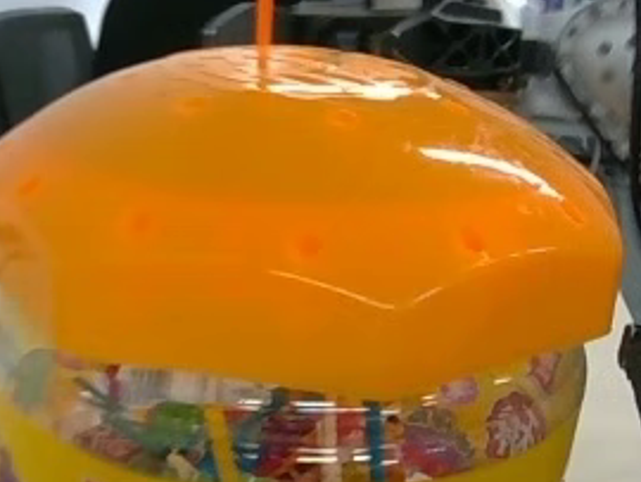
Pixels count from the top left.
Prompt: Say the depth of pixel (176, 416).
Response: 6 inches

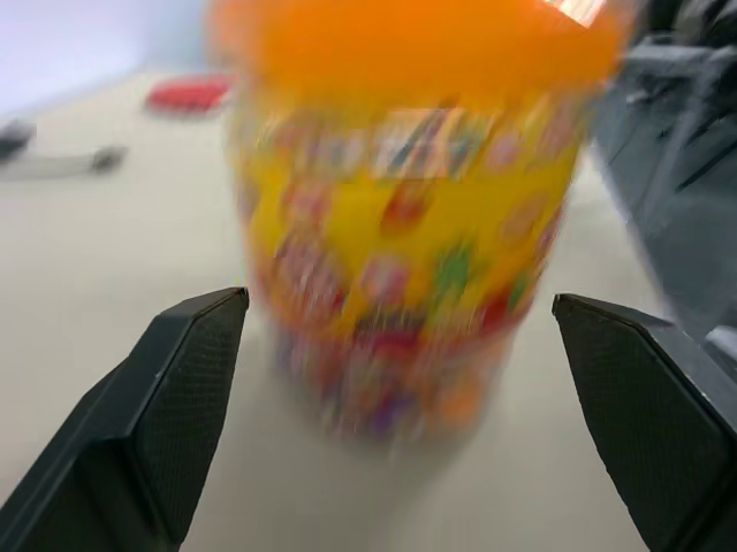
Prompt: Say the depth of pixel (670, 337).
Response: 3 inches

